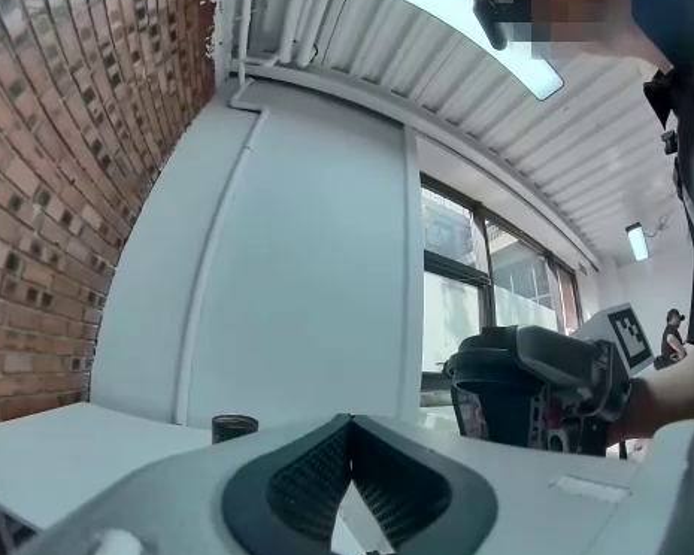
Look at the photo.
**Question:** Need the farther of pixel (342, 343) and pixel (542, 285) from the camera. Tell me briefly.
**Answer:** Pixel (542, 285), it's more distant.

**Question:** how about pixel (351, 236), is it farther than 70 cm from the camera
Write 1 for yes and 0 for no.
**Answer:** 1

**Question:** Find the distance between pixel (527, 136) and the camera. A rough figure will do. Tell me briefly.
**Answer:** Roughly 153 cm from the viewpoint.

